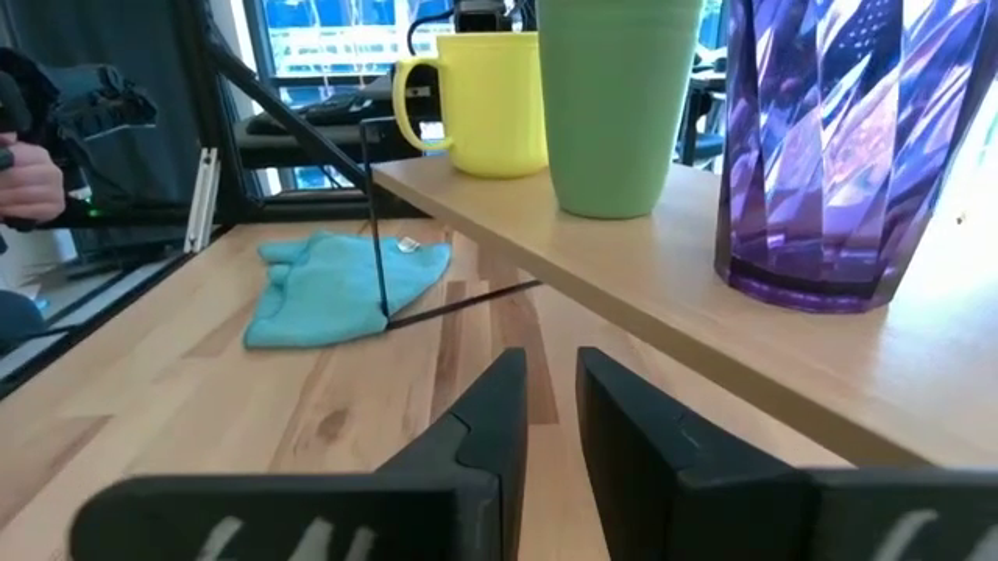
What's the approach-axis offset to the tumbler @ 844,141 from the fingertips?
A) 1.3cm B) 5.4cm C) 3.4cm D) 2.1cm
B

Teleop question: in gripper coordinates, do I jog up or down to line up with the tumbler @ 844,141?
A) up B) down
A

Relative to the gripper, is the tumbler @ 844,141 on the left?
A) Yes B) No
B

